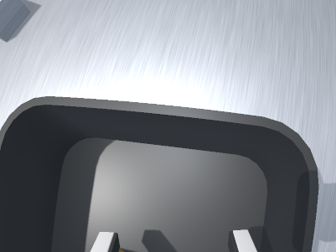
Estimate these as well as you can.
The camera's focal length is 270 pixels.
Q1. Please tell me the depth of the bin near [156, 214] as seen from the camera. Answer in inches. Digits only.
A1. 7.1

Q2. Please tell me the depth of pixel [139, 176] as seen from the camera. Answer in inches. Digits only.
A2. 7.4

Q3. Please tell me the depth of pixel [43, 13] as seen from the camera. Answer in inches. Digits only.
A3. 9.8

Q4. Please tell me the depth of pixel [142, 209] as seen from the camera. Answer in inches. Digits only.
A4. 7.2

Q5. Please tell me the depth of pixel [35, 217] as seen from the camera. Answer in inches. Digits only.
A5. 6.3

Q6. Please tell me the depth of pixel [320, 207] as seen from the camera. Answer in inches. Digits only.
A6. 6.7

